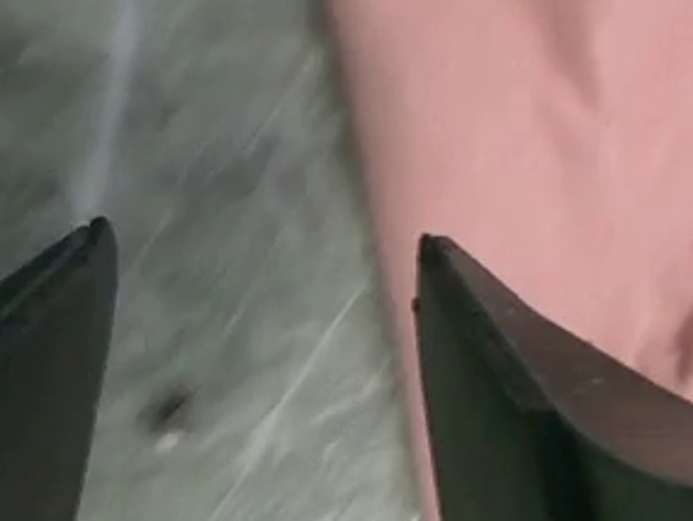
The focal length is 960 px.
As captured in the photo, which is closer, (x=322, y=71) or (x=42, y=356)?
(x=42, y=356)

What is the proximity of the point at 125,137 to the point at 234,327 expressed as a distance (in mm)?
51

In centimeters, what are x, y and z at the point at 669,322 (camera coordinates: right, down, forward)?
(10.5, 1.9, 31.8)

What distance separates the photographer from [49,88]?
0.137 m

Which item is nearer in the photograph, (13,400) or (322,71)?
(13,400)

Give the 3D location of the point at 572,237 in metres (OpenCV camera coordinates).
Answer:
(0.059, -0.007, 0.255)

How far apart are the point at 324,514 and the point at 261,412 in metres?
0.045

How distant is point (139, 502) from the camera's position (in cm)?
19.0

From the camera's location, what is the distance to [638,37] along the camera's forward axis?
0.780ft

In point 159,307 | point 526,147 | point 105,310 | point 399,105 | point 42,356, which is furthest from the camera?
point 526,147

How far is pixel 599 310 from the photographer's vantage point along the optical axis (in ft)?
0.927

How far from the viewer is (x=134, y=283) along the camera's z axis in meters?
0.165

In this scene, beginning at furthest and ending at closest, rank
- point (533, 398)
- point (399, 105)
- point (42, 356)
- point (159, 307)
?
point (399, 105) > point (159, 307) > point (42, 356) > point (533, 398)

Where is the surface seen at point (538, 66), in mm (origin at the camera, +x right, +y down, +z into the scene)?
(44, -44, 216)

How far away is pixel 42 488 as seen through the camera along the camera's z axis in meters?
0.113

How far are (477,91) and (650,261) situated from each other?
0.113 metres

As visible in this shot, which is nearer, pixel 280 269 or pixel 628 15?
pixel 280 269

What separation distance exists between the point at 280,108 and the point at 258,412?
68 millimetres

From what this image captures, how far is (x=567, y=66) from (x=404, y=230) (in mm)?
57

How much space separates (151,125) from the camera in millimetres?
153

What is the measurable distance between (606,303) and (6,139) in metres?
0.195

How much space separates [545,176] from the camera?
0.237 meters

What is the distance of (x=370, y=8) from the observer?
17.3cm
